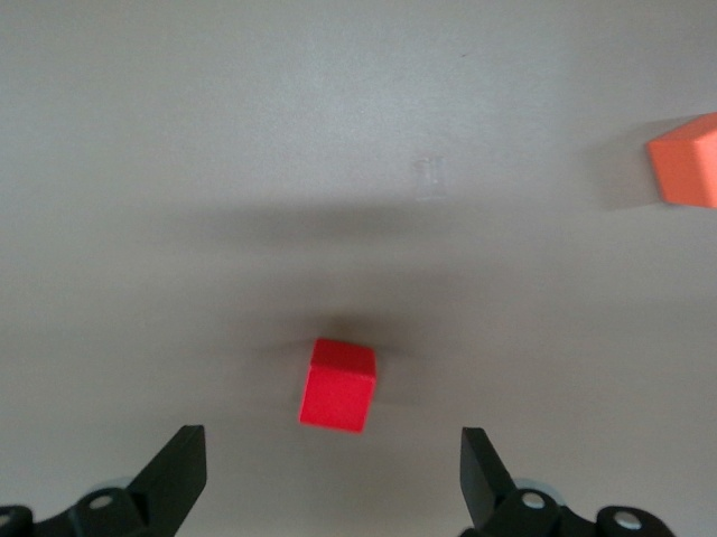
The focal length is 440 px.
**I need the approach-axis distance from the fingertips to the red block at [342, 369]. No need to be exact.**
147 millimeters.

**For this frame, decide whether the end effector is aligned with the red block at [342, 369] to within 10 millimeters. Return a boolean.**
False

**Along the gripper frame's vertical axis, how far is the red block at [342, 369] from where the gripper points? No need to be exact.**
Down 20 millimeters.

